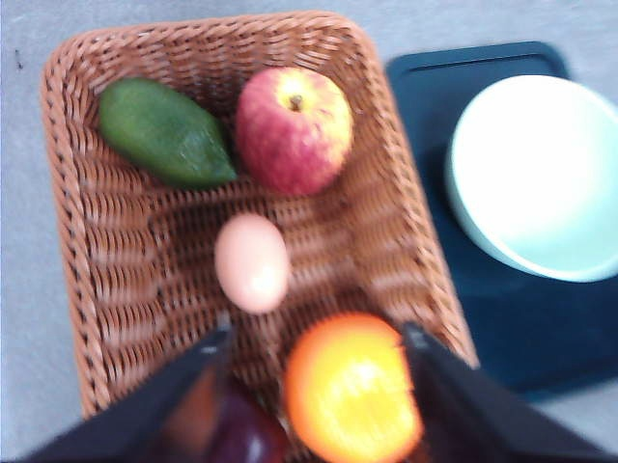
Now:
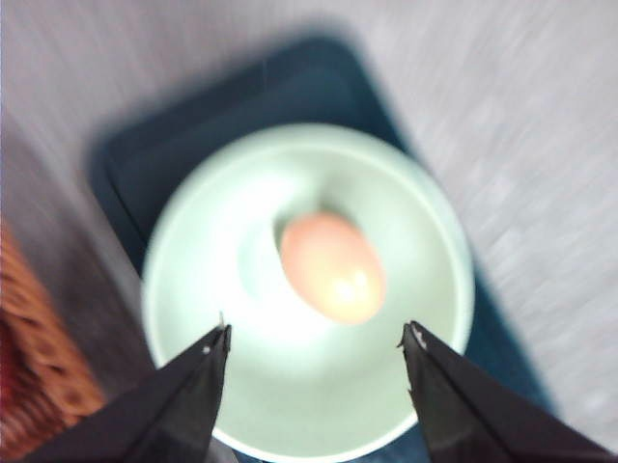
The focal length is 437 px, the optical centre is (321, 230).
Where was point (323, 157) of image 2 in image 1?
[577, 92]
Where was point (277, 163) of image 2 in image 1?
[546, 87]
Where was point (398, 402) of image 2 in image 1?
[596, 262]
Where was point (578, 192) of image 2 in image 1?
out of view
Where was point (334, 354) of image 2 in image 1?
[525, 243]
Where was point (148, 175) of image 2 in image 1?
[421, 85]
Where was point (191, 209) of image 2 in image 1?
[492, 94]
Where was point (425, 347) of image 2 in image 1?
on the gripper
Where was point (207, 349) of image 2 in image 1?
on the gripper
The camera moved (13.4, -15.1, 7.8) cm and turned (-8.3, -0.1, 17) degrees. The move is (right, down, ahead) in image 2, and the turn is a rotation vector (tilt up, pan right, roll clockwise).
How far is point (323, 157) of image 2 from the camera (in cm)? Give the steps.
In image 1: (577, 92)
Lens distortion: small
Without the rotation = (577, 92) rotated by (8.3, 0.1, -17) degrees = (532, -57)
Shift in y = -57 − 157 = -214 px
Pixels from centre = -57 − 230 = -287 px
Depth = (focal length × move down − pixels from centre × move ahead) / shift = (437 × (-15.1) − (-287) × 7.8) / (-214) = (-6598.7 − (-2238.6)) / (-214) = -4360.1 / (-214) = 20.4 cm
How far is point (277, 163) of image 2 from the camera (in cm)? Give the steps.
In image 1: (546, 87)
Lens distortion: small
Without the rotation = (546, 87) rotated by (8.3, 0.1, -17) degrees = (498, -52)
Shift in x = 498 − 277 = 221 px
Pixels from centre = 498 − 321 = 177 px
Depth = (focal length × move right − pixels from centre × move ahead) / shift = (437 × 13.4 − 177 × 7.8) / 221 = (5855.8 − 1380.6) / 221 = 4475.2 / 221 = 20.2 cm
